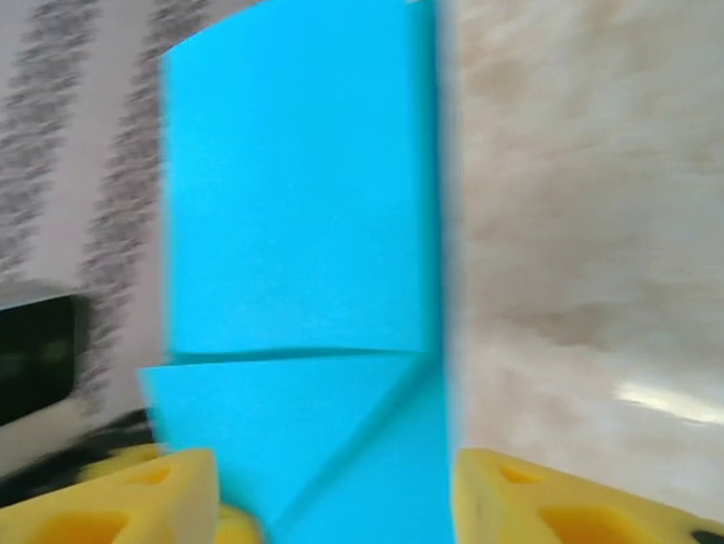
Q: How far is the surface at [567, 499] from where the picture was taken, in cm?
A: It's about 7.2 centimetres away.
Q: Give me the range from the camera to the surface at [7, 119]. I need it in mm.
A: Somewhere near 636 millimetres.
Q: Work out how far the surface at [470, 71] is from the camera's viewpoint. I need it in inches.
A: Approximately 18.7 inches.
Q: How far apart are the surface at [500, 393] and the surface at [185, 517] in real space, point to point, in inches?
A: approx 12.2 inches
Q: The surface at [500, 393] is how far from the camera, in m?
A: Its depth is about 0.358 metres.
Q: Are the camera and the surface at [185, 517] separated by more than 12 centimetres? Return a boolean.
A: false
